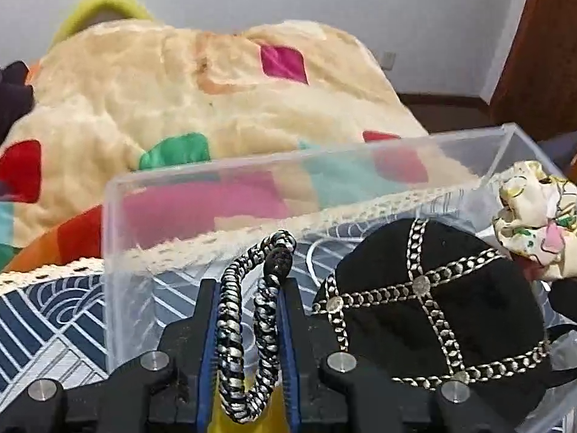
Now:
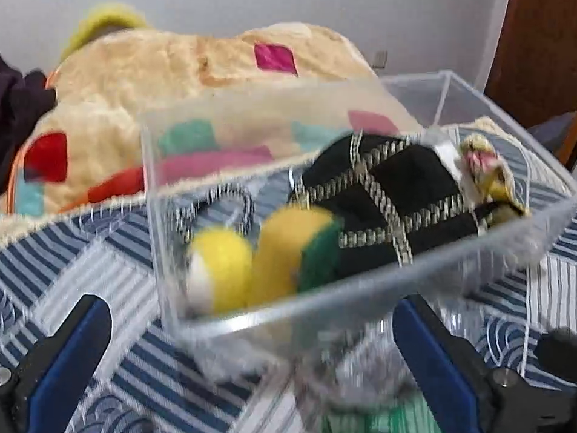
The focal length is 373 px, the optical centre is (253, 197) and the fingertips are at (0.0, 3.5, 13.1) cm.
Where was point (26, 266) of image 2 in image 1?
out of view
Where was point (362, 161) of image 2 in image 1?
[424, 279]
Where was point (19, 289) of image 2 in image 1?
out of view
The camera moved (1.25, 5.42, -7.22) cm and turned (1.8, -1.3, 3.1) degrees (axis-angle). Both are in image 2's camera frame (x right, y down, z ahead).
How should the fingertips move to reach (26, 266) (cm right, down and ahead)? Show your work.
Same point in image 1: out of view, so can't triangulate
Depth ≈ 23.2 cm
Right of the camera ≈ -16.5 cm
Down from the camera ≈ 5.1 cm
Offset = (right, down, depth) − fingertips = (-16.5, 5.1, 23.2) − (0.0, 3.5, 13.1) = (-16.5, 1.6, 10.1) cm
Between the fingers? no
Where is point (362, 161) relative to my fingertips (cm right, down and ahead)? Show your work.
Same point in image 1: (424, 279)
Lens distortion: noticeable, but triangulation still works here
Corrected for the turn = (424, 279) rotated by (-1.8, 1.3, -3.1) degrees = (440, 283)
Parallax in y = 283 − 161 = 122 px
Pixels from centre = 283 − 197 = 86 px
Depth = (focal length × move down − pixels from centre × move ahead) ÷ parallax = (373 × 5.42 − 86 × (-7.22)) ÷ 122 = (2021.66 − (-620.92)) ÷ 122 = 2642.58 ÷ 122 = 21.7 cm
Right of the camera ≈ 6.5 cm
Down from the camera ≈ -2.1 cm
Offset = (right, down, depth) − fingertips = (6.5, -2.1, 21.7) − (0.0, 3.5, 13.1) = (6.5, -5.6, 8.6) cm
Between the fingers? no
